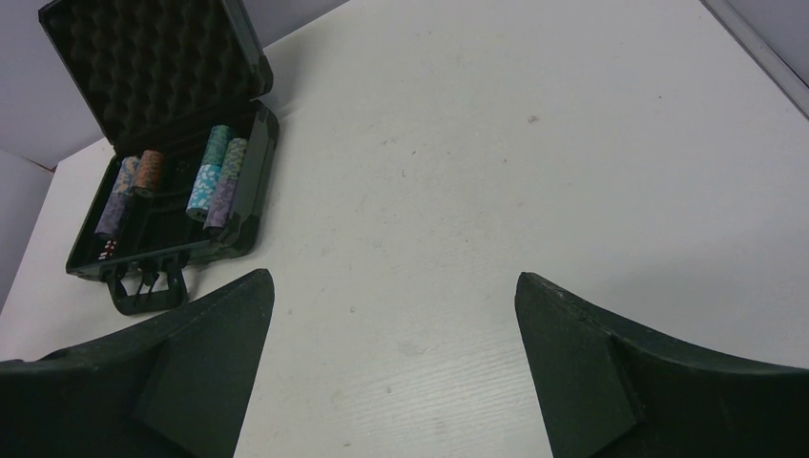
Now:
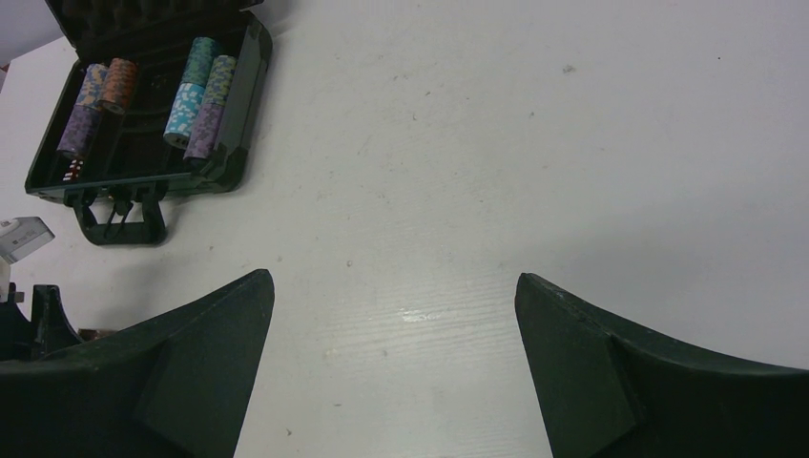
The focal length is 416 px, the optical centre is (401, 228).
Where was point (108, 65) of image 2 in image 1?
[140, 156]
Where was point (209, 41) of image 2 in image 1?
[225, 128]
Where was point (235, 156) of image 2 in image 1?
[248, 223]
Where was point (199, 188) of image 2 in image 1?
[218, 254]
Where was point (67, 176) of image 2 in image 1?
[102, 255]
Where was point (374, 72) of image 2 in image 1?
[367, 140]
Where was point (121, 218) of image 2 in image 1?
[148, 288]
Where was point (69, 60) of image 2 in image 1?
[107, 156]
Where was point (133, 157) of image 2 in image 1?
[159, 234]
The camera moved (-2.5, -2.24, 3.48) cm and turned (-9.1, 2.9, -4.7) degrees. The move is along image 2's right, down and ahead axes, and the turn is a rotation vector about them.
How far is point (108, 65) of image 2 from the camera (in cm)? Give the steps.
In image 1: (140, 156)
Lens distortion: small
With the camera's turn undone = (140, 156) rotated by (9.1, -2.9, 4.7) degrees = (107, 57)
Disparity in y = 57 - 65 = -8 px, too small to triangulate
Depth by eye ≈ 57.7 cm
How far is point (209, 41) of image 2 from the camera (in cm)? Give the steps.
In image 1: (225, 128)
Lens distortion: small
With the camera's turn undone = (225, 128) rotated by (9.1, -2.9, 4.7) degrees = (201, 35)
Disparity in x = 201 - 209 = -8 px, too small to triangulate
Depth by eye ≈ 50.3 cm
